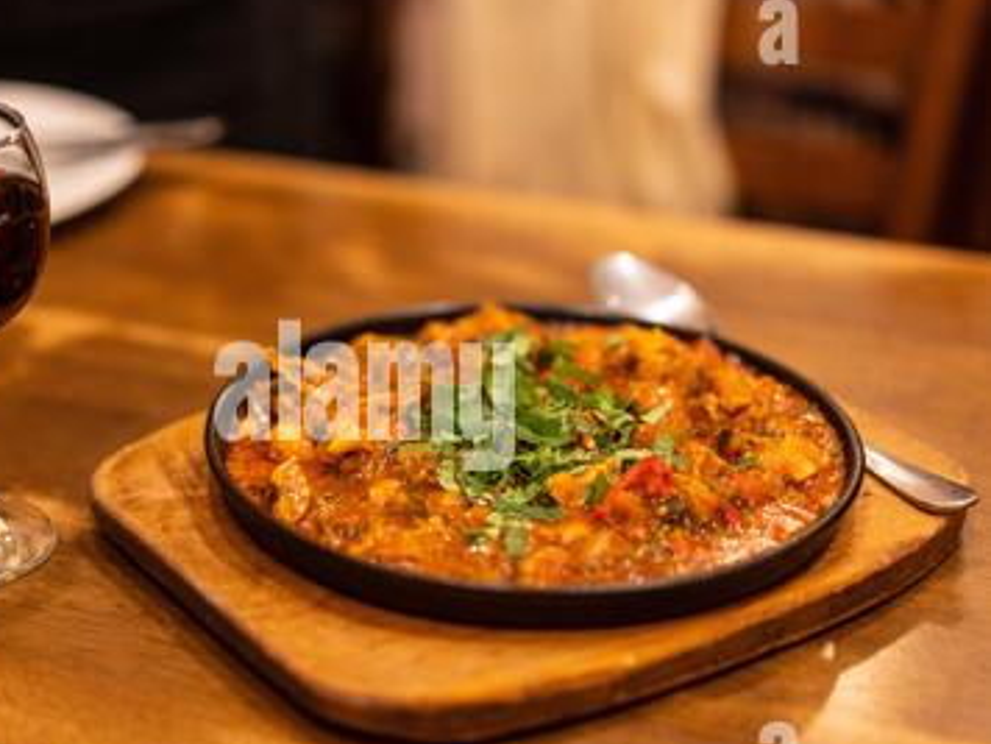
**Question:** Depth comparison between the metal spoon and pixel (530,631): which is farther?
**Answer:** The metal spoon.

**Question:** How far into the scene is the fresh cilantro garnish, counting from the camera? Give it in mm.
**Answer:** About 799 mm.

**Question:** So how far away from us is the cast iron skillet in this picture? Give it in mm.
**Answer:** About 726 mm.

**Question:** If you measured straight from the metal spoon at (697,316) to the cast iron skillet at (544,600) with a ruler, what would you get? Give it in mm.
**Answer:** About 246 mm.

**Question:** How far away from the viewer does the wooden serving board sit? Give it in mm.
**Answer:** About 720 mm.

